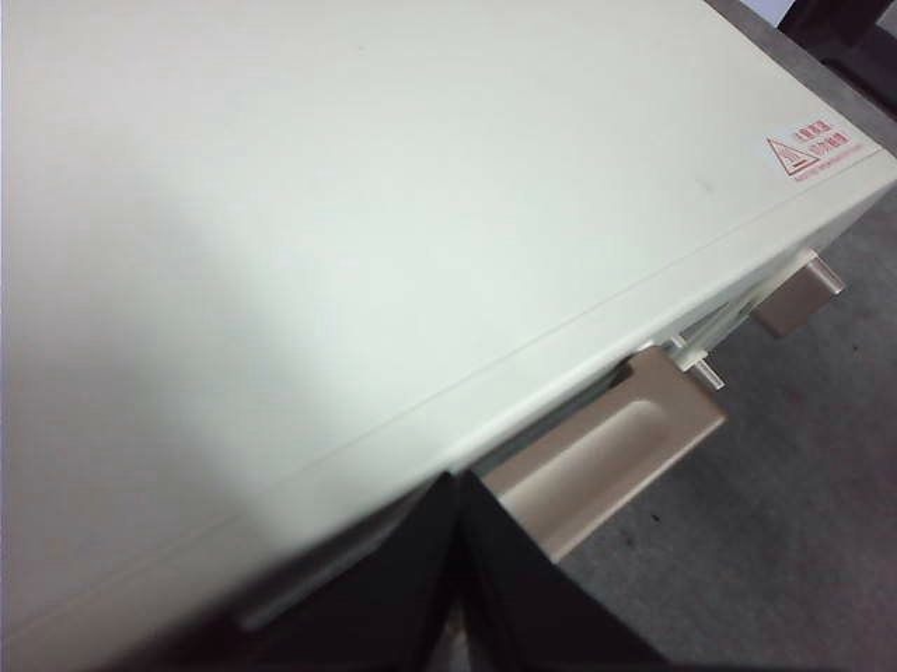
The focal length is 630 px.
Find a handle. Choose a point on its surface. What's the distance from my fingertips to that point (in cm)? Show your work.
Where the fingertips would meet: pixel (464, 489), depth ≈ 12.3 cm
Handle: pixel (603, 454), depth ≈ 14.3 cm
Ahead = object depth - fingertip depth = 14.3 - 12.3 = 2.0 cm
Right of the fingertips ≈ 3.1 cm
Down from the fingertips ≈ -0.3 cm
Total distance = √(ahead² + right² + down²) = √(2.0² + 3.1² + (-0.3)²) = 3.7 cm
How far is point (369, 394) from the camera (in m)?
0.12
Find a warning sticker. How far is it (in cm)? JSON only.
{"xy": [813, 153], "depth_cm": 21.4}
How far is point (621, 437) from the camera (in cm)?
14.7
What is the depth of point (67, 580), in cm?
9.7
